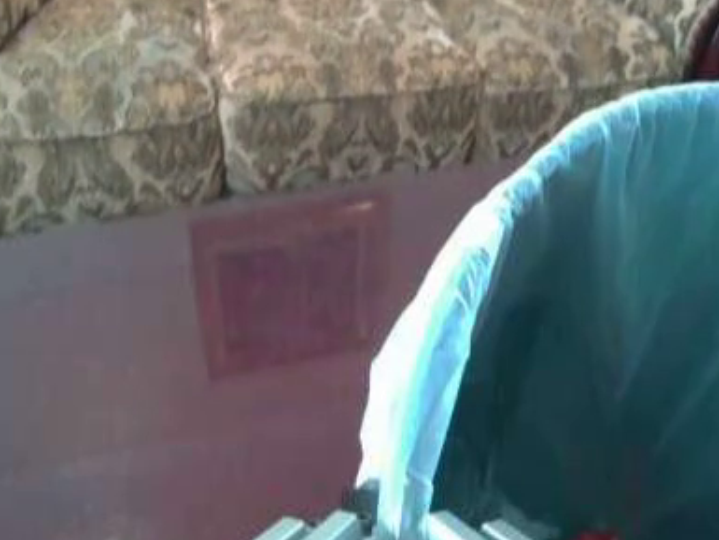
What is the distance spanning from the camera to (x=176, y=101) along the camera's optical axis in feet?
3.816

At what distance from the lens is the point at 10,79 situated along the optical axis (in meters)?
1.129

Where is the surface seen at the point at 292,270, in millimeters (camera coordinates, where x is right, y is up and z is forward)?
(-86, 0, 780)

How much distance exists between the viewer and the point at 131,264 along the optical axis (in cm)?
77.5

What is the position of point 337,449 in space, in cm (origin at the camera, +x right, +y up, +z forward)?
(-2.2, -13.3, 59.7)

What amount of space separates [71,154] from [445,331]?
1.085 m

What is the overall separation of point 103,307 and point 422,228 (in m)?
0.424

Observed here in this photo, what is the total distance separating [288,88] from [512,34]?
0.537 meters

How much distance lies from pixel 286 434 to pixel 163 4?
103.5 cm

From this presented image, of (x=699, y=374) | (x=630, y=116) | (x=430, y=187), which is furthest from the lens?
(x=430, y=187)

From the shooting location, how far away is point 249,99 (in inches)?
46.47

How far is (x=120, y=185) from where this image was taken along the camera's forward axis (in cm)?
116.2

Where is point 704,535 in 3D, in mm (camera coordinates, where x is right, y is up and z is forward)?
(185, -106, 322)

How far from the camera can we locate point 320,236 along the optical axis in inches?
32.77

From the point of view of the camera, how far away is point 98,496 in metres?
0.550

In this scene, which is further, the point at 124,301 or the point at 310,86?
the point at 310,86

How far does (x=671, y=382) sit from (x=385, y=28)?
44.55 inches

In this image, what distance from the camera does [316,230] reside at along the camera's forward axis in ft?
2.758

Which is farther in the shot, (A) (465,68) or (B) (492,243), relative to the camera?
(A) (465,68)

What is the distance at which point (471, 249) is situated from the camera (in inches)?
8.24

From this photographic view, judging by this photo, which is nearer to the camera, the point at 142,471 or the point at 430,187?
the point at 142,471

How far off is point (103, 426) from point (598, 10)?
4.442ft

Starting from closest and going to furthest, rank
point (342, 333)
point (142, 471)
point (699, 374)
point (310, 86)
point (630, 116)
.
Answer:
point (630, 116) → point (699, 374) → point (142, 471) → point (342, 333) → point (310, 86)
